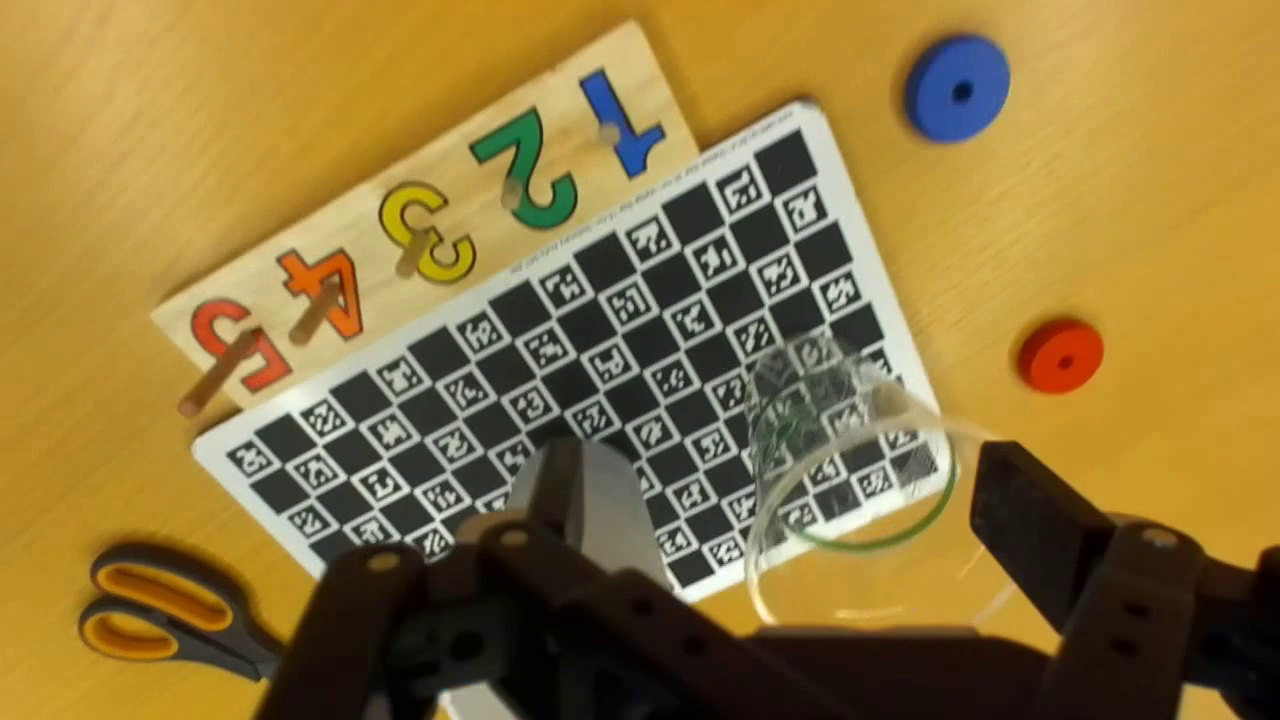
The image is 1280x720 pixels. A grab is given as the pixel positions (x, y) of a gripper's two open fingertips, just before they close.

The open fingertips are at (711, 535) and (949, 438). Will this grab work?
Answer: Yes

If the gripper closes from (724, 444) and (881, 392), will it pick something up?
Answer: No

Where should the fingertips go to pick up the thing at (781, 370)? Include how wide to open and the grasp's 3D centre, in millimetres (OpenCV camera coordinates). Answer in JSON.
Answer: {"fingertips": [[700, 512], [946, 423]], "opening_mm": 89, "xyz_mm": [61, 36, 253]}

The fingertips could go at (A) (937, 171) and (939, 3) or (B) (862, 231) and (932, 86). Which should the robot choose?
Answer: A

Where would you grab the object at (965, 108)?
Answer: [[917, 163], [995, 4]]

